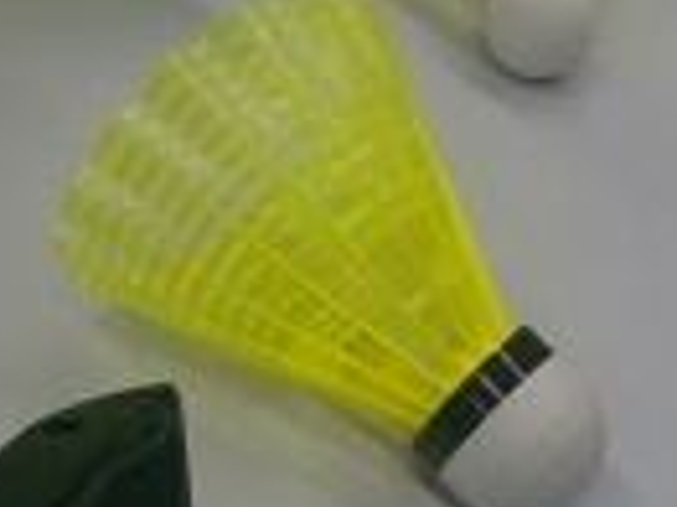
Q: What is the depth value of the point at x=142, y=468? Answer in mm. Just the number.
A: 87
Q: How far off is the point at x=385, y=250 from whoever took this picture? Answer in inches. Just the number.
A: 6.5
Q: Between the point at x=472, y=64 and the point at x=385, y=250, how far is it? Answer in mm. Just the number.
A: 122
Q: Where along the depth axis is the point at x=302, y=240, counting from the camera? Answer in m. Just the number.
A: 0.165
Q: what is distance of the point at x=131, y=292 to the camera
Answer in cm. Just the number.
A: 17.6
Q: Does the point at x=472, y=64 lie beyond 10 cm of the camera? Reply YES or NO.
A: YES.
